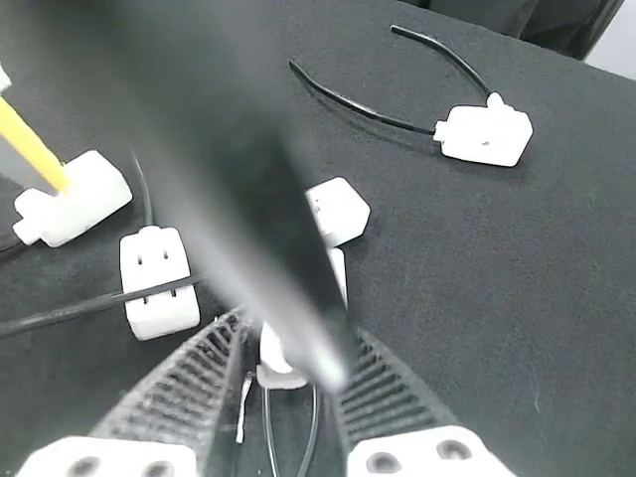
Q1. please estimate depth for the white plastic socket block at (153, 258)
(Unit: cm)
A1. 20.3 centimeters

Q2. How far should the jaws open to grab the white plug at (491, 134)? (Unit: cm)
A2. 5.2 centimeters

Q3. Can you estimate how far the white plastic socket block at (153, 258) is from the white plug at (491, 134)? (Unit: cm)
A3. 20.6 centimeters

